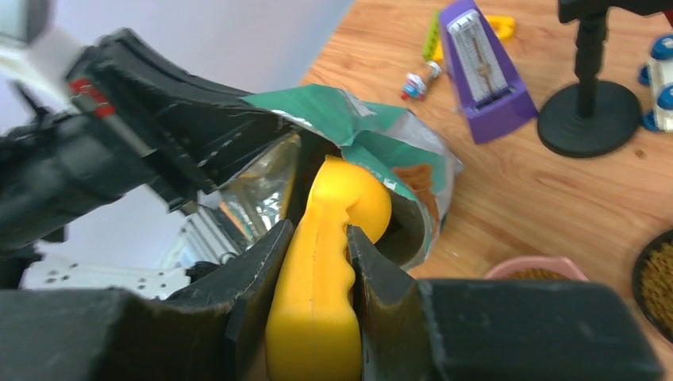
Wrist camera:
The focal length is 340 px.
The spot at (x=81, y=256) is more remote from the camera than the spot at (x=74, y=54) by 22in.
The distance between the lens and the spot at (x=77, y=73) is 6in.
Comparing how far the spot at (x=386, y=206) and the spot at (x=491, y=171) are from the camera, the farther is the spot at (x=491, y=171).
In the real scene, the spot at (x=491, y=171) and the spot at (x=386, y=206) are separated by 14in, point to point.
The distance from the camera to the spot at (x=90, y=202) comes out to 8in.
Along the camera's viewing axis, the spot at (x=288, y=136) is 9in out.
